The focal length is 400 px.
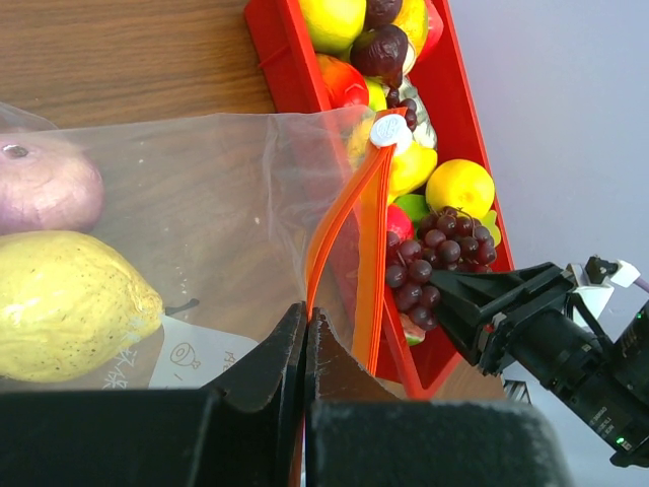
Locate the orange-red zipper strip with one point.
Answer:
[340, 217]

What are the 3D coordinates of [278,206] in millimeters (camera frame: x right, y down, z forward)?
(-51, -39, 382)

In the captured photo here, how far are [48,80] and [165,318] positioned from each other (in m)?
0.182

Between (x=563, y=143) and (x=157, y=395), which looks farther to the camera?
(x=563, y=143)

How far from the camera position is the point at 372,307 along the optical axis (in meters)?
0.160

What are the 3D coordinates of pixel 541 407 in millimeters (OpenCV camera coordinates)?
(401, 306, 746)

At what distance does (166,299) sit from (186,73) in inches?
7.44

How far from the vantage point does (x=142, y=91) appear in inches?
12.00

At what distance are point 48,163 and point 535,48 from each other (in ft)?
1.884

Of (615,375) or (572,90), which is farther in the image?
(572,90)

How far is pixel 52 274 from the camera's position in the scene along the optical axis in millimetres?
174

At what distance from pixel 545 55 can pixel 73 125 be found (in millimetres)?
554

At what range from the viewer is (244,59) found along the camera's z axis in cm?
37.4

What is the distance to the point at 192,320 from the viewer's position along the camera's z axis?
317mm

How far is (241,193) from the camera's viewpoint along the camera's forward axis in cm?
36.0

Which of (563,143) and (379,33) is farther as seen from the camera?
(563,143)

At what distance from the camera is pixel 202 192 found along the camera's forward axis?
0.333 m

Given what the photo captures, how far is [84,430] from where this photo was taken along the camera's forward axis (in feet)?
0.100
